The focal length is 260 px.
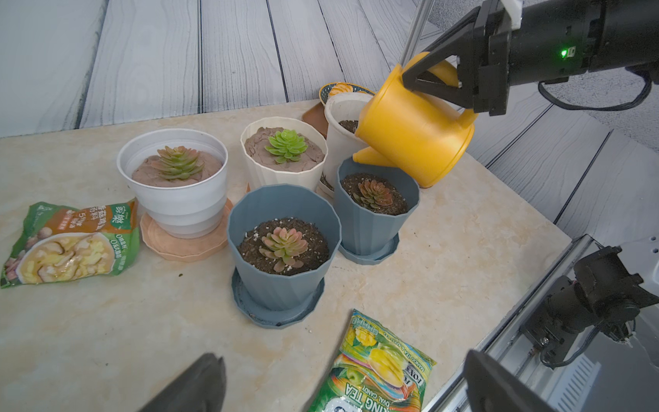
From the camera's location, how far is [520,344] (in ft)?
1.36

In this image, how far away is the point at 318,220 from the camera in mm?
369

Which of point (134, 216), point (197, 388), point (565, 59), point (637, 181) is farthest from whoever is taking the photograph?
point (637, 181)

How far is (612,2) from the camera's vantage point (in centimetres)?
17.8

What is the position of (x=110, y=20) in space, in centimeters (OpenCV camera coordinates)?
(-38.3, -30.4, 47.6)

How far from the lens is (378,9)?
2.477ft

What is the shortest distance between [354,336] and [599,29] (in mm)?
368

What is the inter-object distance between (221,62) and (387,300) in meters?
0.60

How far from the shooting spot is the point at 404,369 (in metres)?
0.33

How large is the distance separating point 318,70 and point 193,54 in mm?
328

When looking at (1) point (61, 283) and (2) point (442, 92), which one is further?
(1) point (61, 283)

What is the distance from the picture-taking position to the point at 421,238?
0.52 metres

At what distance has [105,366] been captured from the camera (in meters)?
0.30

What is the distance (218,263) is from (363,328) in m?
0.23

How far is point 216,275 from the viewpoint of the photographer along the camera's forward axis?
0.39 m

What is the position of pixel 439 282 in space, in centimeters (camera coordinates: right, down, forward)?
(20.0, 13.0, 46.0)

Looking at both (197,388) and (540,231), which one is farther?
(540,231)

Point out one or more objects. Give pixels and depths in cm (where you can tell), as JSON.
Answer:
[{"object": "can", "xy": [414, 137], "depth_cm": 29.6}, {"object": "spout", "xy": [370, 156]}, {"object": "blue pot", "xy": [373, 228], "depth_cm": 38.4}, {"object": "succulent", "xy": [373, 193], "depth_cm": 41.6}]
